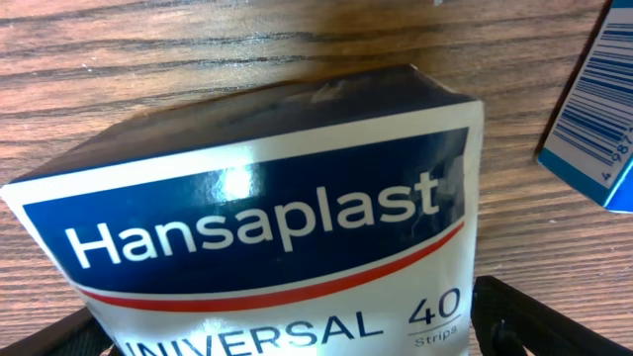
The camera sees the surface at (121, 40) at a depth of 8 cm.
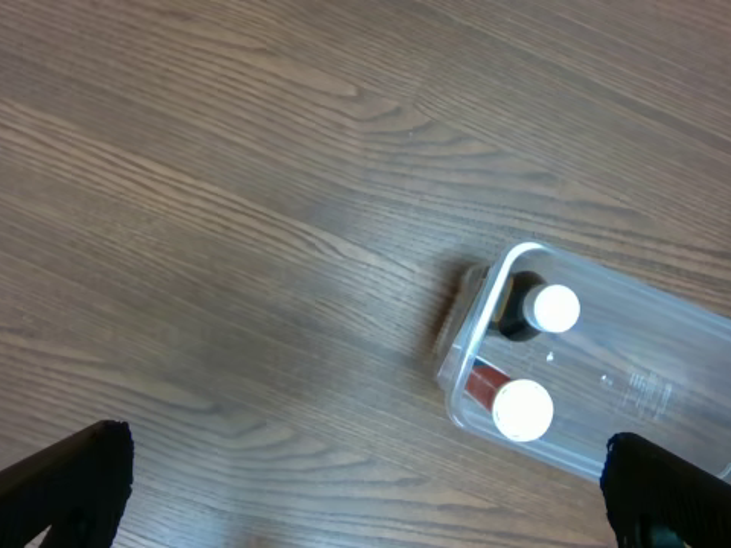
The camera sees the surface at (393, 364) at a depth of 41 cm.
